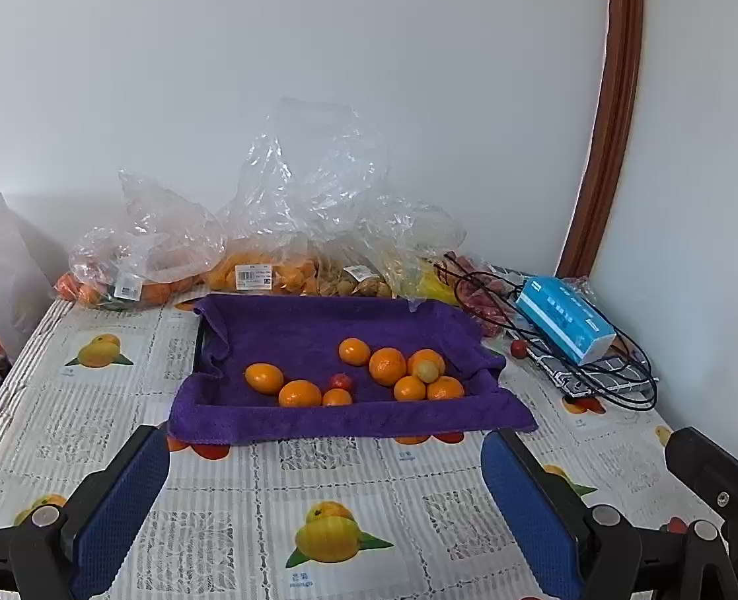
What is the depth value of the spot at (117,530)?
Approx. 6.7 cm.
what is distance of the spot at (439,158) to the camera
Approx. 67.2 cm.
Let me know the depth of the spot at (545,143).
Approx. 69.8 cm.
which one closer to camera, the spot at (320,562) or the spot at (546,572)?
The spot at (546,572).
